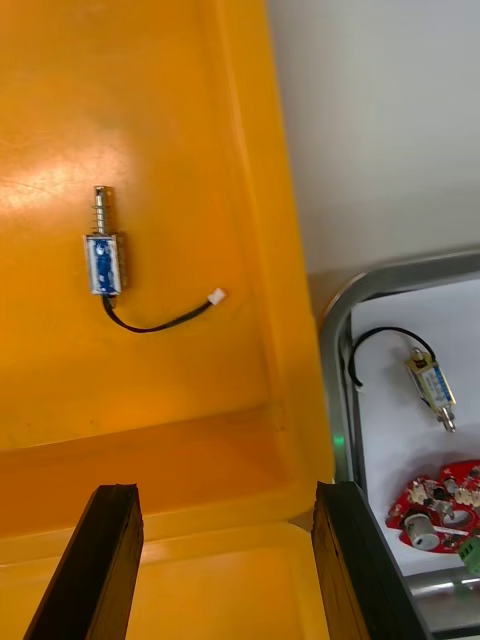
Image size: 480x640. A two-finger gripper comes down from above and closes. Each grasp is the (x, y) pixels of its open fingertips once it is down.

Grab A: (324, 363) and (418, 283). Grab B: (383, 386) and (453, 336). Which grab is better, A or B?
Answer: B

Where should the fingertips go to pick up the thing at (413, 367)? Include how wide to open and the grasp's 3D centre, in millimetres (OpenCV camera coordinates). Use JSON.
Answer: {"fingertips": [[397, 397], [457, 356]], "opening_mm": 41, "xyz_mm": [115, 40, 229]}

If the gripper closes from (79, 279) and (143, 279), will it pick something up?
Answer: Yes

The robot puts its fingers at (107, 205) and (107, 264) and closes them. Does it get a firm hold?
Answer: No

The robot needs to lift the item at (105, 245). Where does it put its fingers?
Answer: [[74, 265], [146, 262]]

